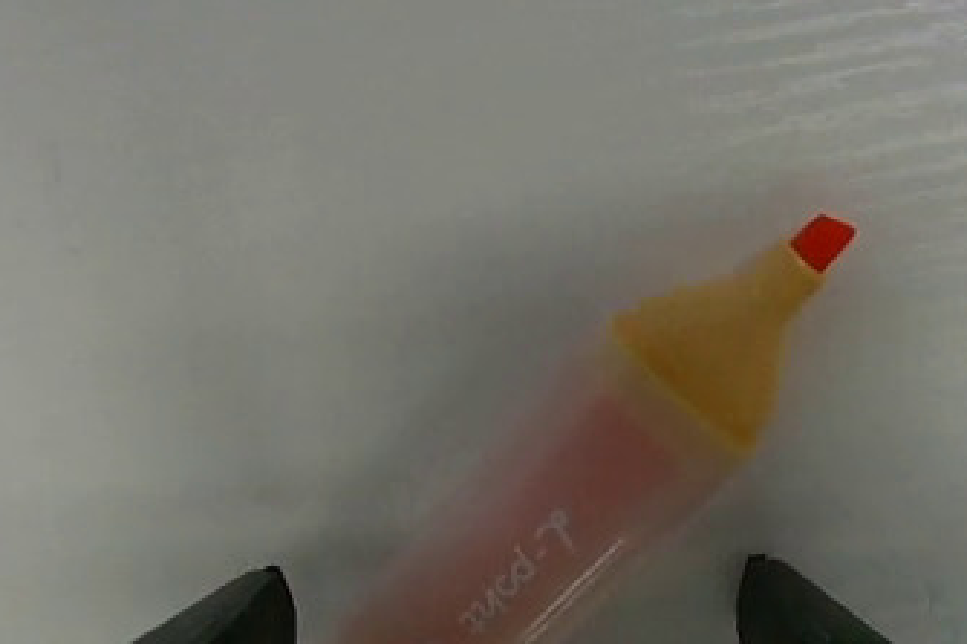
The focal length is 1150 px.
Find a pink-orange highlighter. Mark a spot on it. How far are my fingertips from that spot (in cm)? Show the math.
Where the fingertips would meet: pixel (514, 592), depth: about 14.9 cm
Pink-orange highlighter: pixel (659, 414), depth: about 13.5 cm
Forward = object depth - fingertip depth = 13.5 - 14.9 = -1.4 cm
Right of the fingertips: about 1.8 cm
Down from the fingertips: about -2.3 cm
Total distance = sqrt(forward^2 + right^2 + down^2) = sqrt((-1.4)^2 + 1.8^2 + (-2.3)^2) = 3.2 cm
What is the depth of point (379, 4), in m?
0.134
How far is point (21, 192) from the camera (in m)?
0.150
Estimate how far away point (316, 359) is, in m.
0.151
